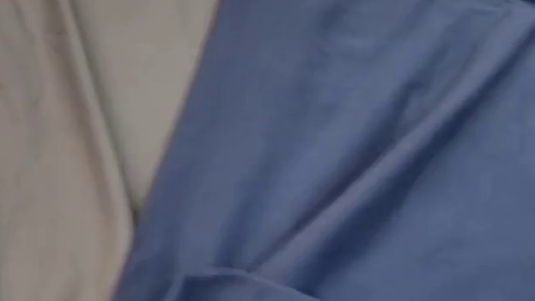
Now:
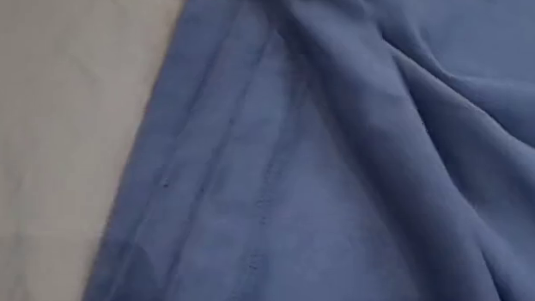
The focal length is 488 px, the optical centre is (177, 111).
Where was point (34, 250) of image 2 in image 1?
[192, 12]
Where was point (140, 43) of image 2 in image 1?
out of view
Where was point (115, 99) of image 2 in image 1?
out of view
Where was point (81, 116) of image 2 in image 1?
out of view
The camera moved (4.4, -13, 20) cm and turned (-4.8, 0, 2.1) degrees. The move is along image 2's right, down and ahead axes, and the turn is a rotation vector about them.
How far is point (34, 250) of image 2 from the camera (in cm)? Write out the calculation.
In image 1: (192, 12)
Lens distortion: too large to triangulate
Estimated depth ≈ 11.9 cm
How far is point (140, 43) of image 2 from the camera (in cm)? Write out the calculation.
In image 1: out of view, so can't triangulate
Estimated depth ≈ 16.7 cm
